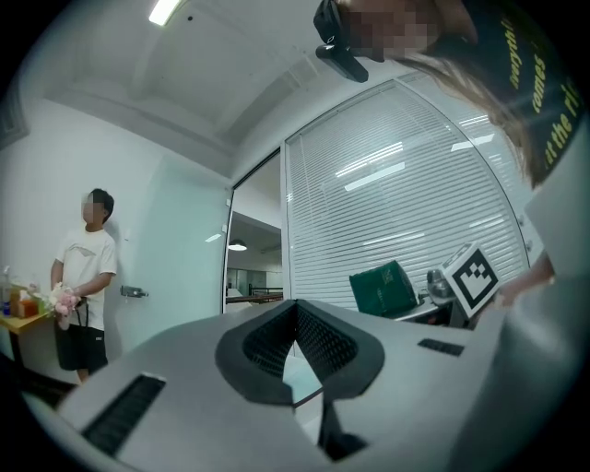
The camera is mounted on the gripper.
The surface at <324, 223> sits 0.72 m from the camera.
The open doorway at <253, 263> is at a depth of 4.09 m.
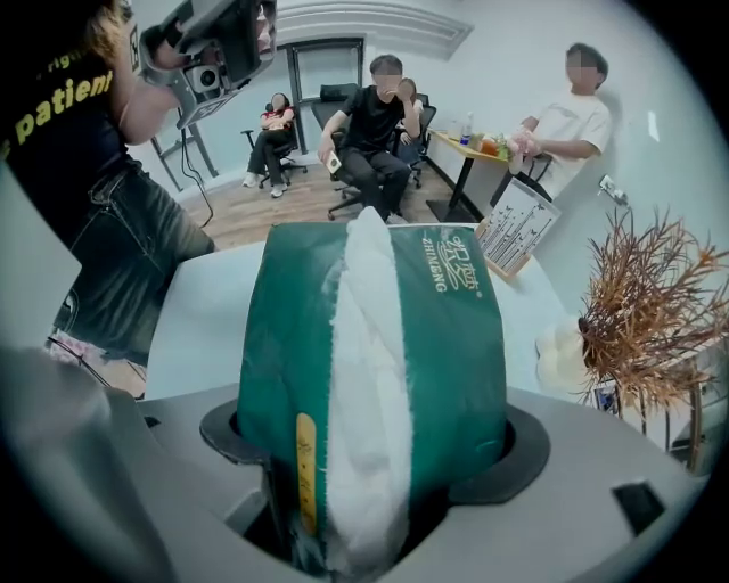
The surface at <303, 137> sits 1.86 m from the camera.
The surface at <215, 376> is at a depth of 0.18 m.
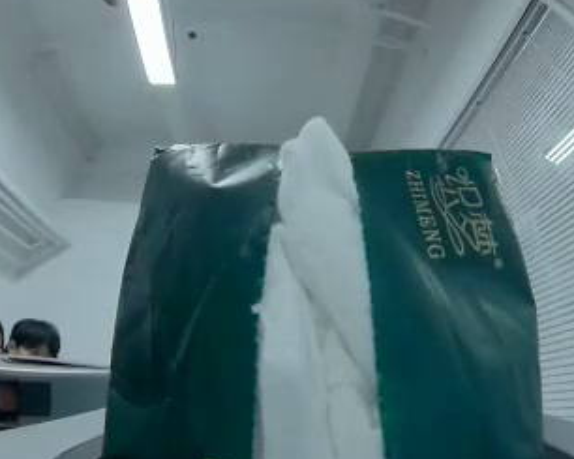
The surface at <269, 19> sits 1.81 m from the camera.
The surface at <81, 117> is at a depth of 2.46 m.
